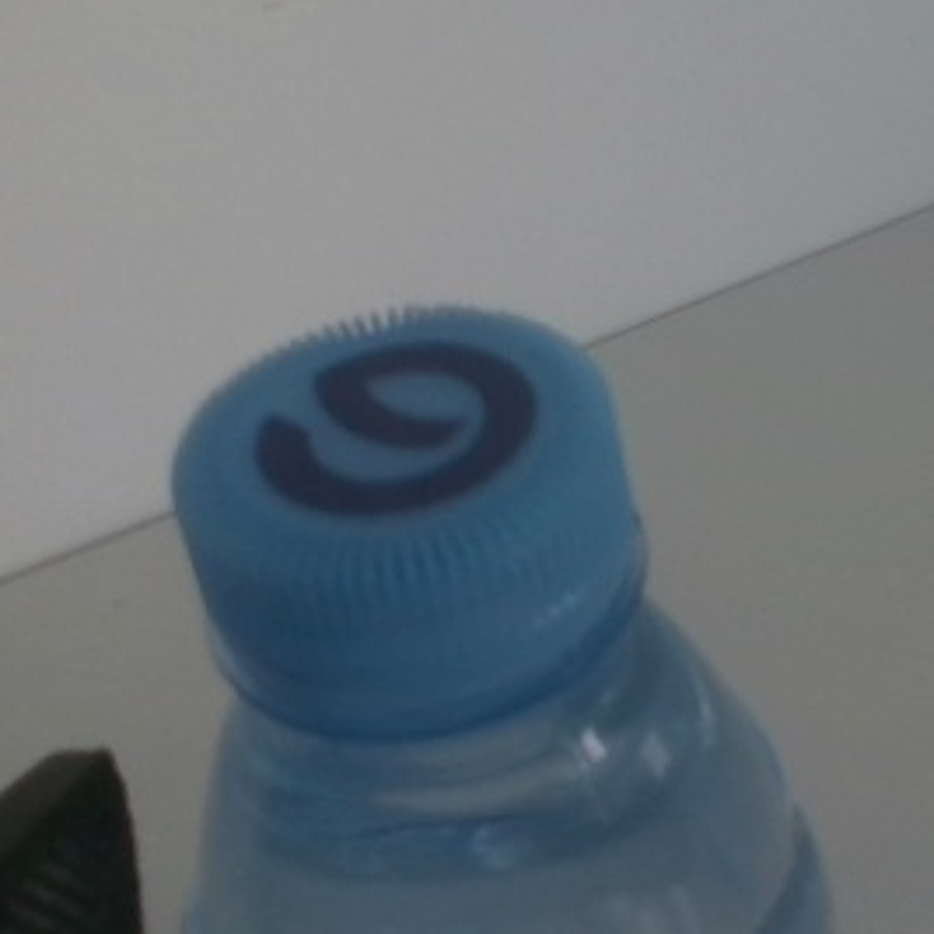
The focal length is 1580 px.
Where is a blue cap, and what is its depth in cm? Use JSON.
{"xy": [404, 494], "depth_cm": 36.2}
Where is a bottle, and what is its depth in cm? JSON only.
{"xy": [512, 883], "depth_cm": 28.3}
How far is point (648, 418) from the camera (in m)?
0.384
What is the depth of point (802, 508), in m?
0.351
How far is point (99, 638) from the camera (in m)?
0.343
